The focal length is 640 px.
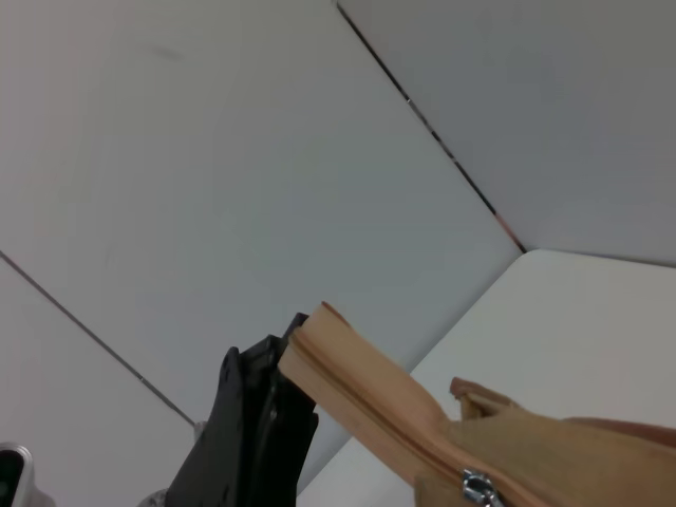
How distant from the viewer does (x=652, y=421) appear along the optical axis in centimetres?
45.5

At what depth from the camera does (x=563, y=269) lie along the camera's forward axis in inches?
26.46

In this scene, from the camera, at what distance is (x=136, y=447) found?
2.094 feet

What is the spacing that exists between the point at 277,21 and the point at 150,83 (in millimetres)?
140

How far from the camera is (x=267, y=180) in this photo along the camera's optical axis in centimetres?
65.4

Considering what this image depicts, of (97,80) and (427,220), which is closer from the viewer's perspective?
(97,80)

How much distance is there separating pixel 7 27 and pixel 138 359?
12.70 inches

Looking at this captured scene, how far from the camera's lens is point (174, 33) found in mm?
609

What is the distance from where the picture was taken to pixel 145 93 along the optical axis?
60.6cm

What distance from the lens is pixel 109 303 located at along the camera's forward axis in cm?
61.5

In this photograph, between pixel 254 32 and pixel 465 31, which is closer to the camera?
pixel 465 31

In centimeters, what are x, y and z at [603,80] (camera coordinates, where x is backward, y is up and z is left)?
(-46.9, 12.7, -18.8)

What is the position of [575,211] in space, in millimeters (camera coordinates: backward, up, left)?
(-622, 42, -222)

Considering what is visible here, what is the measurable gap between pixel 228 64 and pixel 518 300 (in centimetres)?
38.4

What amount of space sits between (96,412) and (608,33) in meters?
0.547

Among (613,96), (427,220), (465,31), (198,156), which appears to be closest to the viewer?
(613,96)

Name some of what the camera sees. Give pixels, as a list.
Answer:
- slider (475, 488)

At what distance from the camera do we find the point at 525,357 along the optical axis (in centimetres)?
60.5
